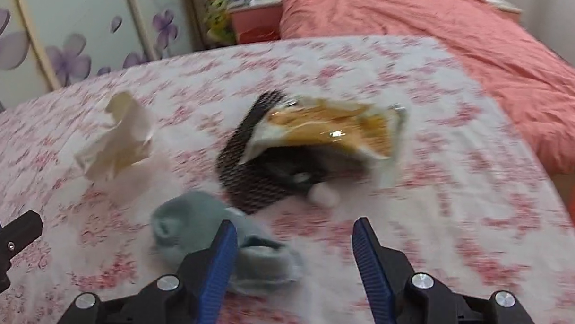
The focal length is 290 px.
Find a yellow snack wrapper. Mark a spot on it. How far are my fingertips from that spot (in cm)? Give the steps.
Where the fingertips would meet: at (298, 238), depth ≈ 12.9 cm
Yellow snack wrapper: at (364, 131), depth ≈ 21.5 cm
Forward = object depth − fingertip depth = 21.5 − 12.9 = 8.6 cm
Right of the fingertips ≈ 5.0 cm
Down from the fingertips ≈ -5.6 cm
Distance = √(forward² + right² + down²) = √(8.6² + 5.0² + (-5.6)²) = 11.4 cm
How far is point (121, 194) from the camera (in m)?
0.234
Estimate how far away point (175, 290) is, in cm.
7.2
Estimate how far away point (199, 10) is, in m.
2.164
